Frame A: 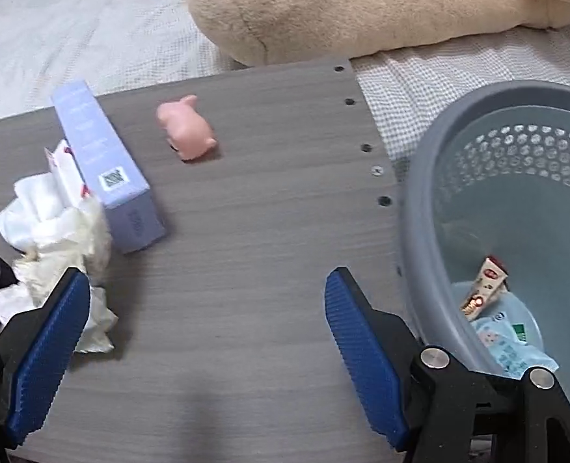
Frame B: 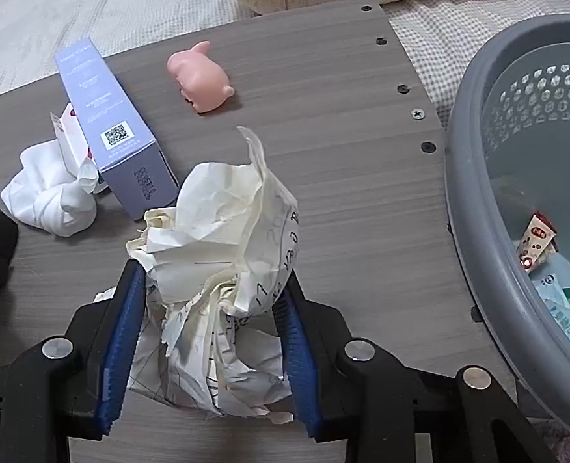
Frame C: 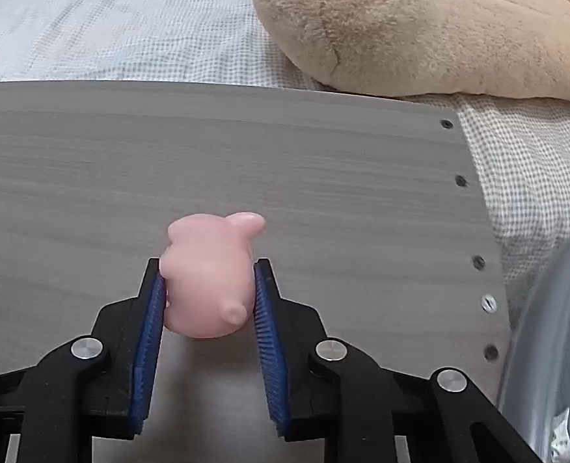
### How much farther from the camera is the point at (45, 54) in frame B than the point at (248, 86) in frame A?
20.5 cm

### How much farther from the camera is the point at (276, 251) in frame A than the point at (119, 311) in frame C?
14.1 cm

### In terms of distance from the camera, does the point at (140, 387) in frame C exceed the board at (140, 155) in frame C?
No

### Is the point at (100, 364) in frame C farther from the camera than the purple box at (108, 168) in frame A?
No

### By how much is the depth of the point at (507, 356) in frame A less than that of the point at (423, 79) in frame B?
5.5 cm

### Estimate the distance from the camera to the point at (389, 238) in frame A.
Approximately 22.9 cm

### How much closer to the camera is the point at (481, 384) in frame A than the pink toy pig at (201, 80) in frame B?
14.1 cm

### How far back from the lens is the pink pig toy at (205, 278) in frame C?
Approximately 10.3 cm

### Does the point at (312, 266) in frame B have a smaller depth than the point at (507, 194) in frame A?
Yes

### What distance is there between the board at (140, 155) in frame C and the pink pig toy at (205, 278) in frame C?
Approximately 12.8 cm

